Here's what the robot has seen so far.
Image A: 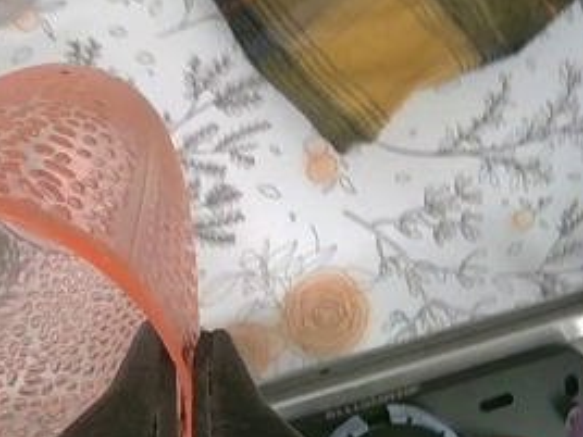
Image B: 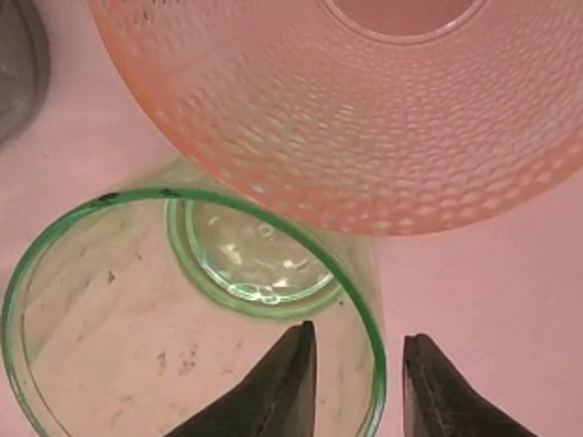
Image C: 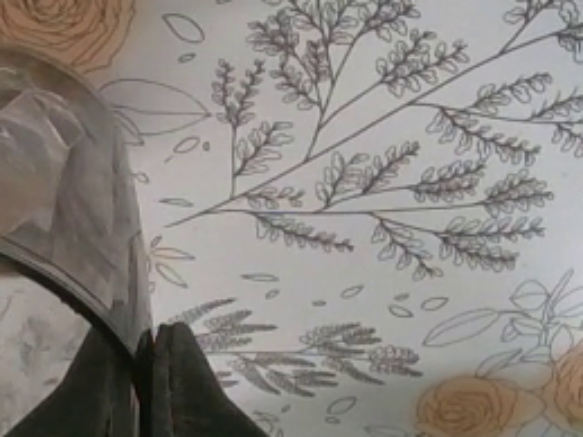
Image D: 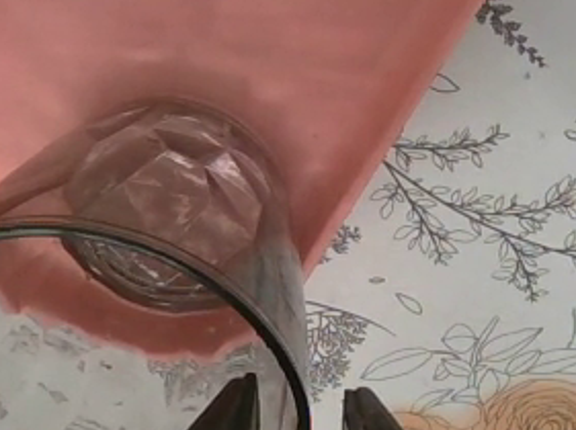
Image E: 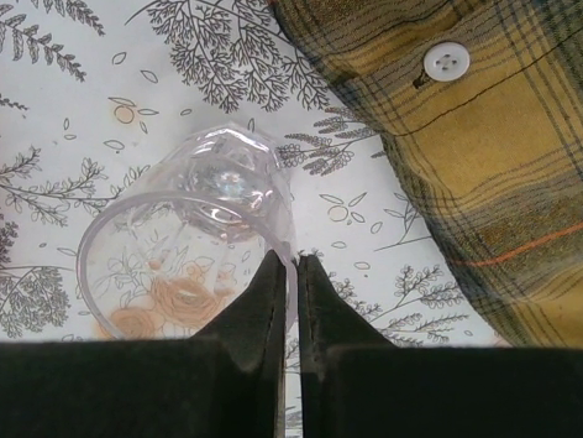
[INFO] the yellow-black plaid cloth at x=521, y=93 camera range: 138 mm
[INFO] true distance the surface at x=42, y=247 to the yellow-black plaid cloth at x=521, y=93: 207 mm
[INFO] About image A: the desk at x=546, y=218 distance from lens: 391 mm
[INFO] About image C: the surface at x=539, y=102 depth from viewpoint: 205 mm
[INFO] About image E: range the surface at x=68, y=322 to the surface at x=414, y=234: 177 mm
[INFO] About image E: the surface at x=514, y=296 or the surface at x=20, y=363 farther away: the surface at x=514, y=296
